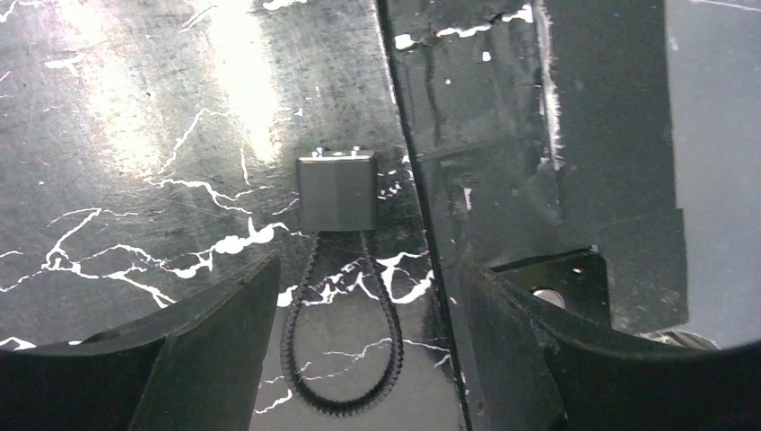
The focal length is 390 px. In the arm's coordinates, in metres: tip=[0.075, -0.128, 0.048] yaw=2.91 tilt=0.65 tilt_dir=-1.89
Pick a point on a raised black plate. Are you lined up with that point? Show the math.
Raised black plate: at (502, 135)
Spot straight below the gripper: (363, 239)
Gap right in the picture ≈ 0.065 m
Gap up in the picture ≈ 0.048 m
Picture right, in the arm's axes = (cos(yaw), sin(yaw)) = (cos(2.91), sin(2.91)) = (-0.973, 0.230)
Picture up, in the arm's axes = (-sin(yaw), cos(yaw)) = (-0.230, -0.973)
Move = gap right × picture right + gap up × picture up = 0.065 × (-0.973, 0.230) + 0.048 × (-0.230, -0.973) = (-0.074, -0.032) m
Target = tip + move = (0.075, -0.128) + (-0.074, -0.032) = (0.001, -0.160) m
Distance to move = √((-0.074)² + (-0.032)²) = 0.081 m
Lined up (within 0.02 m)? 0.081 ≥ 0.02, so no
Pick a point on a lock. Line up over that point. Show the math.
Lock: at (337, 192)
Spot straight below the gripper: (363, 239)
Gap right in the picture ≈ -0.011 m
Gap up in the picture ≈ 0.025 m
Picture right, in the arm's axes = (cos(yaw), sin(yaw)) = (cos(2.91), sin(2.91)) = (-0.973, 0.230)
Picture up, in the arm's axes = (-sin(yaw), cos(yaw)) = (-0.230, -0.973)
Move = gap right × picture right + gap up × picture up = -0.011 × (-0.973, 0.230) + 0.025 × (-0.230, -0.973) = (0.005, -0.027) m
Target = tip + move = (0.075, -0.128) + (0.005, -0.027) = (0.080, -0.155) m
Distance to move = √(0.005² + (-0.027)²) = 0.027 m
Lined up before moving (within 0.02 m)? 0.027 ≥ 0.02, so no
